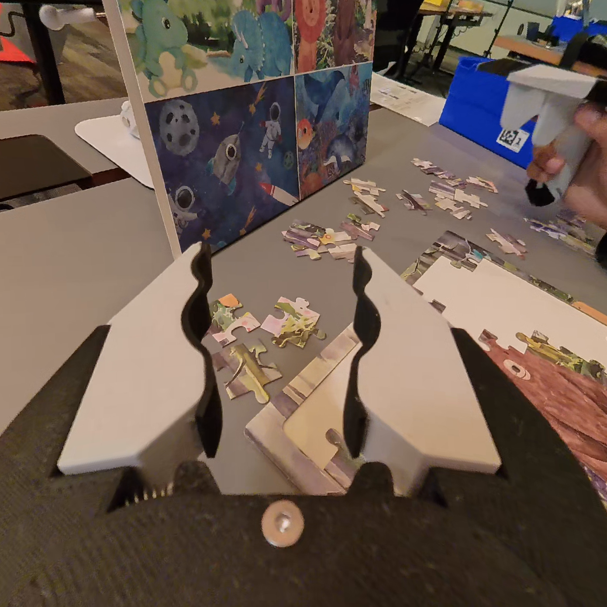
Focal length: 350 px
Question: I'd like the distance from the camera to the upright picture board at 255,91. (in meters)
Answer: Estimated at 0.252 m.

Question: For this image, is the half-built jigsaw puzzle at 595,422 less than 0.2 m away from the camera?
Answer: no

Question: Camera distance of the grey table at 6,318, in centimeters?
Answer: 19.8 cm, roughly.

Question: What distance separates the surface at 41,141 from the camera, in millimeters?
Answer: The depth is 329 mm.

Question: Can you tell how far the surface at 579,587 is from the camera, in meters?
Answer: 0.052 m, roughly.

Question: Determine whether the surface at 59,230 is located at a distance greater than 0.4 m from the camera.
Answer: no

